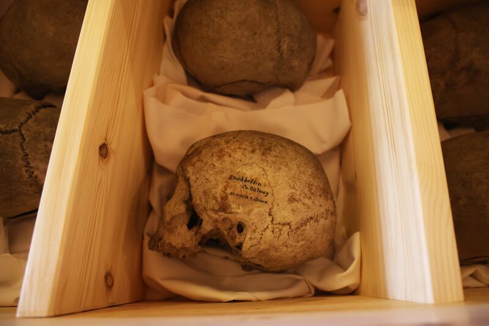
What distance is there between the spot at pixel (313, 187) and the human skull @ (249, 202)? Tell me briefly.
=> Estimated: 8.2 cm.
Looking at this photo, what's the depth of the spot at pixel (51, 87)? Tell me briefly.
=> 84.8 cm, roughly.
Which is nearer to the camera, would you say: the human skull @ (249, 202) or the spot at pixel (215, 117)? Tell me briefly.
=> The human skull @ (249, 202), by the look of it.
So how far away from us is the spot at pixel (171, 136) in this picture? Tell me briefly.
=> 77.8 cm, roughly.
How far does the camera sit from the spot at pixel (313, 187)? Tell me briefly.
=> Roughly 66.8 cm from the viewpoint.
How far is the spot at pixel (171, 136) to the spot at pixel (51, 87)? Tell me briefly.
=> 21.0 cm or so.
